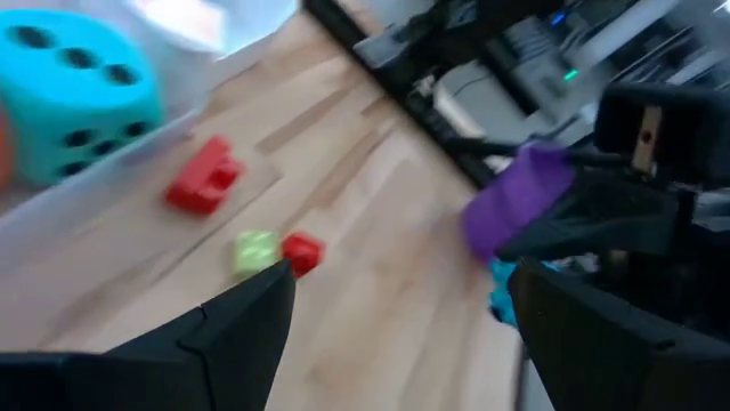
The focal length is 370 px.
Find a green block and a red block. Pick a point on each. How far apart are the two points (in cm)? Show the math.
Green block: pixel (257, 255), depth: about 29.8 cm
Red block: pixel (199, 188), depth: about 28.6 cm
Difference in the image plane: about 6.7 cm
Depth difference = 29.8 - 28.6 = 1.2 cm
Total distance = sqrt(difference in the image plane^2 + depth difference^2) = sqrt(6.7^2 + 1.2^2) = 6.8 cm
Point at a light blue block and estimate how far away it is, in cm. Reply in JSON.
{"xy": [80, 90], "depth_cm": 20.9}
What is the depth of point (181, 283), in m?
0.273
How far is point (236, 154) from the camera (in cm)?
36.0
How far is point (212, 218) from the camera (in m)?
0.313
